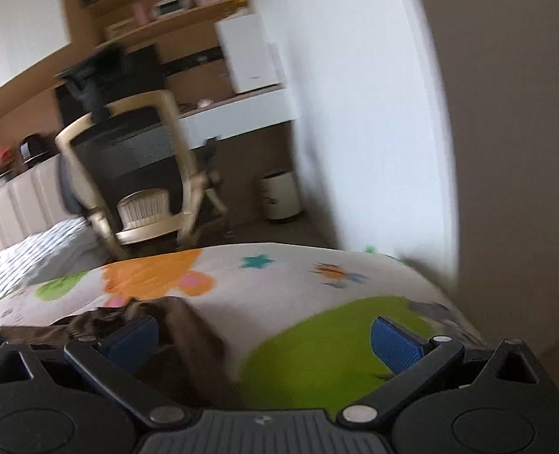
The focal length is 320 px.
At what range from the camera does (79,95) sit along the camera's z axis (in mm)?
923

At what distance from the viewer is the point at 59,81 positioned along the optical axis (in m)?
1.564

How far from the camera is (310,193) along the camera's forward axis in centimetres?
166.3

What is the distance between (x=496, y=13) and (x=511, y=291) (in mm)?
495

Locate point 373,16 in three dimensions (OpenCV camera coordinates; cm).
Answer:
(16.3, -35.7, 46.1)

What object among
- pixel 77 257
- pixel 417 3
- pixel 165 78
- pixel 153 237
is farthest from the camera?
pixel 165 78

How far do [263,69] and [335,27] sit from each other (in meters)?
0.940

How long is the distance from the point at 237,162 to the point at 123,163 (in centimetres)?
95.0

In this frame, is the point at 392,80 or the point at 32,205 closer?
the point at 392,80

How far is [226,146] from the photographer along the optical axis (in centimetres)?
193.1

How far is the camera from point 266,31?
137.4cm

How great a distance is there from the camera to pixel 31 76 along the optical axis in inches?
50.85

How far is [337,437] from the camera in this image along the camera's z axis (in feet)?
0.164

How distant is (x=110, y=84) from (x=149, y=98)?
6.19 inches

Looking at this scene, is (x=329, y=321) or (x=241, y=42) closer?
(x=329, y=321)

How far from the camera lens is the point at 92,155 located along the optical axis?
1038mm

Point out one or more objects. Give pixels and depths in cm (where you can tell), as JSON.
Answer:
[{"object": "desk", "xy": [237, 115], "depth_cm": 143.5}, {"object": "office chair", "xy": [136, 172], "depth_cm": 110.2}, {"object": "bed", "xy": [18, 252]}, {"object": "small white bin", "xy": [279, 194], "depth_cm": 191.8}]

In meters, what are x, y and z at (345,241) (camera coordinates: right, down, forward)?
(0.246, 0.053, 1.216)
